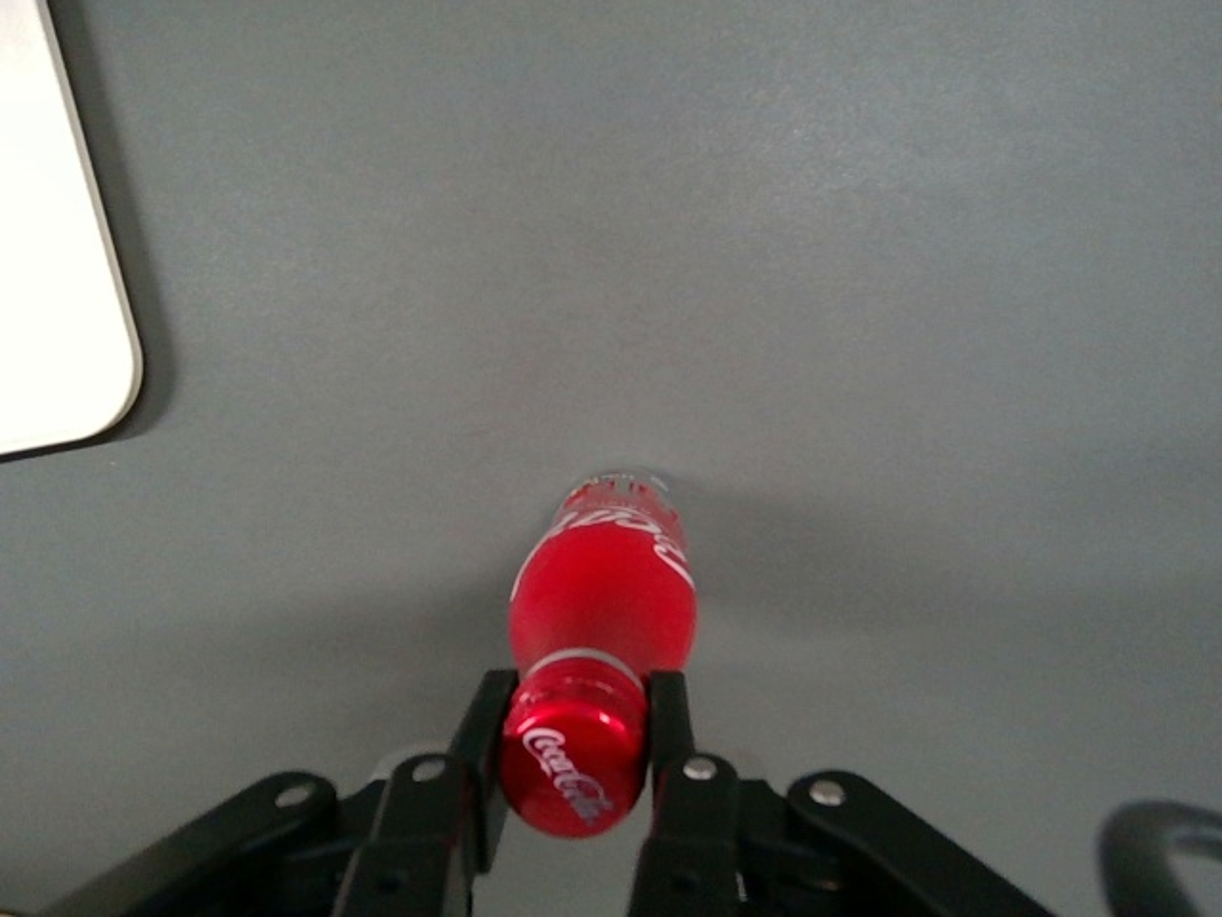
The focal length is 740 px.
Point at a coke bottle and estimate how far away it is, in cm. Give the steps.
Location: (602, 612)
Edge pixels: (512, 652), (683, 661)
Size in the image = √((683 − 512)² + (661 − 652)²) = 171 px
True size ≈ 3.9 cm
Distance = focal length × true size ÷ size in the image = 740 × 3.9 ÷ 171 = 16.9 cm
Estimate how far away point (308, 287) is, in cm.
29.7
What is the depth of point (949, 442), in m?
0.291
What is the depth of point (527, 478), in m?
0.301
